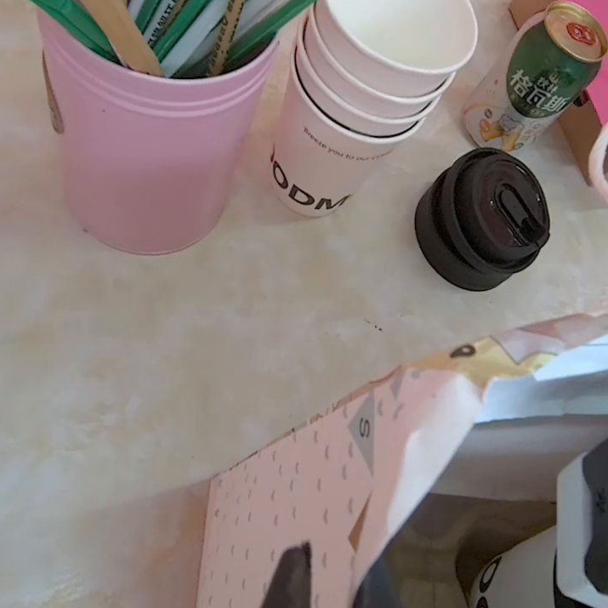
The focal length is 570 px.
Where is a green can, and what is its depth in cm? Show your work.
Pixel: (549, 64)
Edge pixels: (506, 53), (565, 108)
Span in pixels = sqrt((565 - 506)^2 + (108 - 53)^2) = 81 px
Actual span ≈ 6.0 cm
Depth = focal length * actual span / span in pixels = 570 * 6.0 / 81 = 42.2 cm
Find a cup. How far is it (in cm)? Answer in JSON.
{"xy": [396, 18], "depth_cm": 33.0}
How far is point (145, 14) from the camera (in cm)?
28.9
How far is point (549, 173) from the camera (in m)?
0.520
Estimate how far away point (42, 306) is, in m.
0.331
